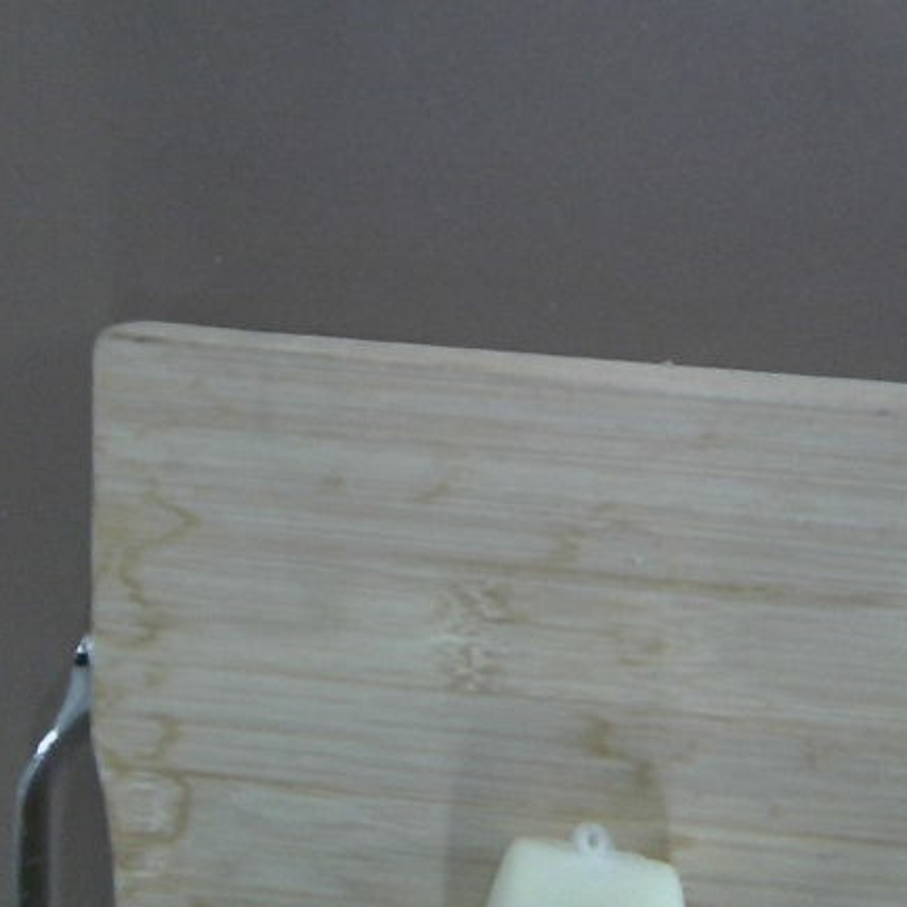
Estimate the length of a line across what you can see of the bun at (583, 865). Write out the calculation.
Physical span ≈ 3.2 cm
Opposite edges: (500, 865), (670, 865)
Span in pixels = 670 − 500 = 170 px
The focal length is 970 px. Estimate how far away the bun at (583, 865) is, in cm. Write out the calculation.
Distance = focal length × physical span / span in pixels = 970 × 3.2 / 170 = 18.3 cm
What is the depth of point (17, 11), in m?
0.18
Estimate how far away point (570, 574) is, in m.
0.18
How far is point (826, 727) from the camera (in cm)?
17.9
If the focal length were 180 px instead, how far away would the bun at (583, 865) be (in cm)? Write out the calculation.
Distance = focal length × physical span / span in pixels = 180 × 3.2 / 170 = 3.4 cm
